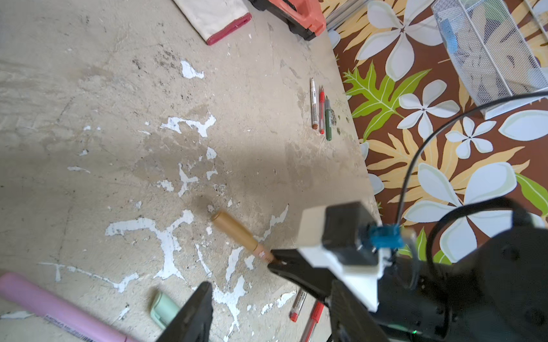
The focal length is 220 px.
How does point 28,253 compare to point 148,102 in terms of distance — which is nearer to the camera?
point 28,253

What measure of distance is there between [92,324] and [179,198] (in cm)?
10.3

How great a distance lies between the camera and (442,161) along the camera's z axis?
59.3 centimetres

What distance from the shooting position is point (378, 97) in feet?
2.267

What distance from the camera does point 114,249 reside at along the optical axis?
16.4 cm

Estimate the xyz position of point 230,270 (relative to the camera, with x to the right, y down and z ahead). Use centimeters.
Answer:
(-4.7, 10.1, 23.3)

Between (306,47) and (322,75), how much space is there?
0.077m

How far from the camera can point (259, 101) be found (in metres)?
0.342

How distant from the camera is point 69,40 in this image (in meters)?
0.176

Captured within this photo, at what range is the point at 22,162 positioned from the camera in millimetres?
140

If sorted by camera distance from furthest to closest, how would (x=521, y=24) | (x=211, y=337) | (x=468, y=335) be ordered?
1. (x=521, y=24)
2. (x=211, y=337)
3. (x=468, y=335)

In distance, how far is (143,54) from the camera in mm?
220

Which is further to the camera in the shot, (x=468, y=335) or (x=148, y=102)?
(x=148, y=102)

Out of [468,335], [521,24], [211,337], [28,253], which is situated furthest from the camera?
[521,24]

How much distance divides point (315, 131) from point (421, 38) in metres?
0.445

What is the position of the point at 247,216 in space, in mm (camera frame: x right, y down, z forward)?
(-33, 53, 269)

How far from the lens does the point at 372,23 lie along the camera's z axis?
694mm

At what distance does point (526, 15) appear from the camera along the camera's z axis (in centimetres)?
48.4

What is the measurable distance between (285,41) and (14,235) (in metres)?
0.481

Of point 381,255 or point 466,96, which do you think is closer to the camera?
point 381,255

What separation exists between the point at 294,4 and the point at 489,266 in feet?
1.680

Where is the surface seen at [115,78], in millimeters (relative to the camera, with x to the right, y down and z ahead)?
(-143, -78, 195)

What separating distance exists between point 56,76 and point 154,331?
0.201 m
